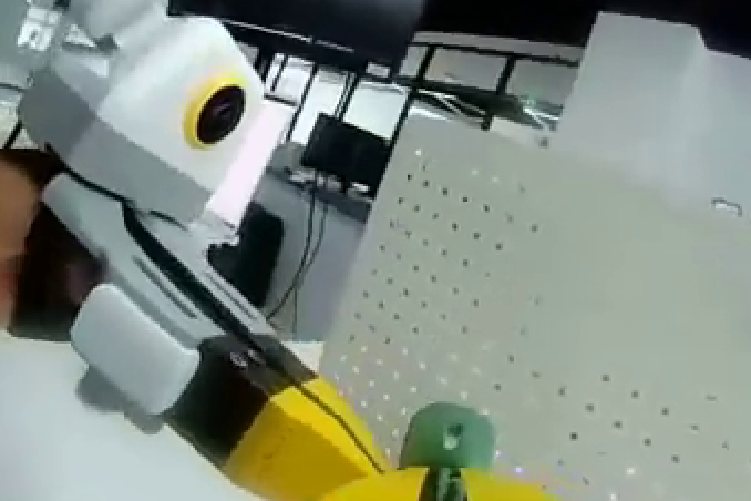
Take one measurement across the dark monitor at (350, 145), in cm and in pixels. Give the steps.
Physical span ≈ 33.6 cm
Edge pixels: (337, 178), (358, 127)
Span in pixels = sqrt((358 - 337)^2 + (178 - 127)^2) = 55 px
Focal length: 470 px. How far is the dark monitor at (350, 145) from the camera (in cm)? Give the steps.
Distance = focal length * physical span / span in pixels = 470 * 33.6 / 55 = 287.1 cm
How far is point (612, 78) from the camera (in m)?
2.65
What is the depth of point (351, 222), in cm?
234.5
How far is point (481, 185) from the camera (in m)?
0.41
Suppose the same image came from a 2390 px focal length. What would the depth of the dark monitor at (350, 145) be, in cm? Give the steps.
Distance = focal length * physical span / span in pixels = 2390 * 33.6 / 55 = 1460.1 cm
